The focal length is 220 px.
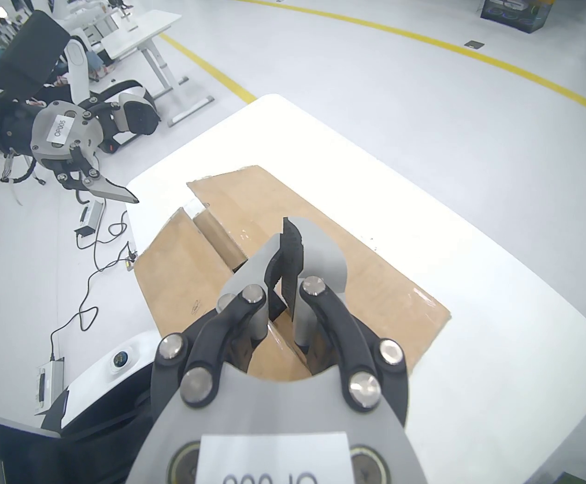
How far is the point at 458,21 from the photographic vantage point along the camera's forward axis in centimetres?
173.1

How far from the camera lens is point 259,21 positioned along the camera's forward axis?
254.1cm

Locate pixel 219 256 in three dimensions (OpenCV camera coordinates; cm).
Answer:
(-9.1, 1.8, 26.2)

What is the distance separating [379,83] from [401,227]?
1.628 metres

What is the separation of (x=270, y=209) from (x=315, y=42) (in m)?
2.552

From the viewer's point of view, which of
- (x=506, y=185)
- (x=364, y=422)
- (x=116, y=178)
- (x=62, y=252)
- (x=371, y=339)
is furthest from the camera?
(x=116, y=178)

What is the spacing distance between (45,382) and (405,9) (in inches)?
156.53

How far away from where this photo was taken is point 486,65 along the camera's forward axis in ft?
4.647

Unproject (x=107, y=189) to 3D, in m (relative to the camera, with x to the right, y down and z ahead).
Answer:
(-0.204, -0.057, 0.227)

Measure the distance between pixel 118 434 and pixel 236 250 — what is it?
31.14 inches

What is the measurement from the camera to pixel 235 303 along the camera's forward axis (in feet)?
0.261

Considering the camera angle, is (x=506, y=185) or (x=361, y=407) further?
(x=506, y=185)

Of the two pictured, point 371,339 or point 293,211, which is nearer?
point 371,339

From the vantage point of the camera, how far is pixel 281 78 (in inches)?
71.83

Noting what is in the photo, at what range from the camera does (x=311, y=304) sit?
0.264 feet

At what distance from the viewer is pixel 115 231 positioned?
56.07 inches

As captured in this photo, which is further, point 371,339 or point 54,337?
point 54,337

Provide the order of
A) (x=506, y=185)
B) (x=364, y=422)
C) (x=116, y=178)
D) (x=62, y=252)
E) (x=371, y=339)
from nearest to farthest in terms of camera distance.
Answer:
(x=364, y=422)
(x=371, y=339)
(x=506, y=185)
(x=62, y=252)
(x=116, y=178)

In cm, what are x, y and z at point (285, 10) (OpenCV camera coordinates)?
(-9.8, -287.9, 253.0)

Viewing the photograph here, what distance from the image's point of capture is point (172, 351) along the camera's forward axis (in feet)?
0.222

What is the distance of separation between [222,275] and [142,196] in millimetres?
553

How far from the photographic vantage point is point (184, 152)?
0.674 meters

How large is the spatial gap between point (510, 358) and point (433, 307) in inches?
8.60
